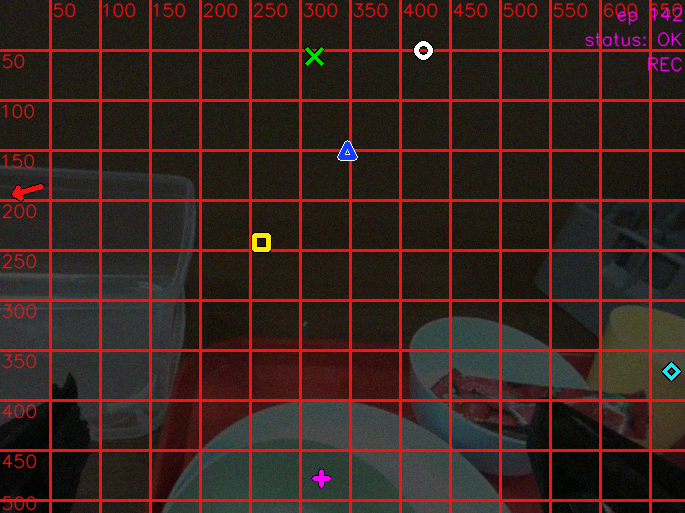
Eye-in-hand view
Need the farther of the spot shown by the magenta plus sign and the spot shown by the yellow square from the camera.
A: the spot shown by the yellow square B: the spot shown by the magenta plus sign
A
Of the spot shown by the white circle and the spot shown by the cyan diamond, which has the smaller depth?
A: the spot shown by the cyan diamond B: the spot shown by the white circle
A
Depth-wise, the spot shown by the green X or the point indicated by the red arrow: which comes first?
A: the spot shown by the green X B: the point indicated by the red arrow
B
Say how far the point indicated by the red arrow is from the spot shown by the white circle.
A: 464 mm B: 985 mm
A
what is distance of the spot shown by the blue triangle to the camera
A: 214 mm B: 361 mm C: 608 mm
C
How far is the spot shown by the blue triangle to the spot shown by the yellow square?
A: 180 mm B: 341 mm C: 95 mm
A
